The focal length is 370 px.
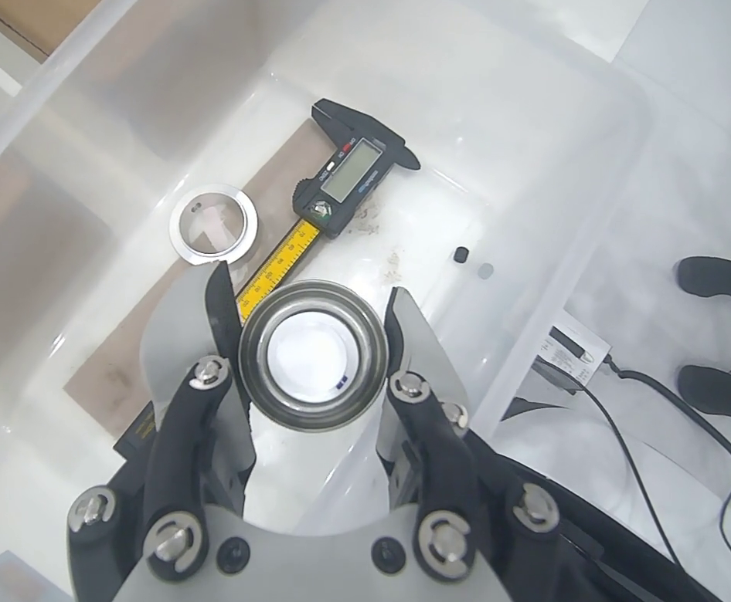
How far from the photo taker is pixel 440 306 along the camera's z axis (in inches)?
8.68

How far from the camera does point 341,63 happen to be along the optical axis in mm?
207

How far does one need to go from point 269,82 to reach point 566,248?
200 mm

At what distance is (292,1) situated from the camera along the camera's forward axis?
7.10 inches

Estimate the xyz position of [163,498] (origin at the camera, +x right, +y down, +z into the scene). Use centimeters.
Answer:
(-3.8, 3.7, 6.4)

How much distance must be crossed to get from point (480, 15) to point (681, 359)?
1196 millimetres

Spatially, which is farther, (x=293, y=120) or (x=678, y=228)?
(x=678, y=228)

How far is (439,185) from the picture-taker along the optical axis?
0.762 ft

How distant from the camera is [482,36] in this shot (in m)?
0.153

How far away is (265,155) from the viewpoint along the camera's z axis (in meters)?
0.219

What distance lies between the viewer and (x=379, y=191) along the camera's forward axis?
226 millimetres

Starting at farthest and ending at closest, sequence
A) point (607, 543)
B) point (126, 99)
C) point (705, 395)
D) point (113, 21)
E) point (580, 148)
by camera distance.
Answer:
point (705, 395) > point (607, 543) > point (580, 148) > point (126, 99) > point (113, 21)

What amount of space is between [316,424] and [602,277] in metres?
1.110

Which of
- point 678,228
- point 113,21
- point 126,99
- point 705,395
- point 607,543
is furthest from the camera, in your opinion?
point 678,228

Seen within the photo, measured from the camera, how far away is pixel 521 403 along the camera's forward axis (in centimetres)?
78.8

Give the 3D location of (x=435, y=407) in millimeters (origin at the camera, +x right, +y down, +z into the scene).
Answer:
(16, 25, 92)

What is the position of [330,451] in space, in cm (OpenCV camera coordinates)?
(-1.9, 8.1, 20.0)

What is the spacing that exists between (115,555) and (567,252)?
0.149 m

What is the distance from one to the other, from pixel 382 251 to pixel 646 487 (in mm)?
684

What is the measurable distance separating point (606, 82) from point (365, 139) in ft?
0.372

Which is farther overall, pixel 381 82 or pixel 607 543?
pixel 607 543

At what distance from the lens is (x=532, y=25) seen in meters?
0.146

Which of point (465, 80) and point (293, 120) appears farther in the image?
point (293, 120)
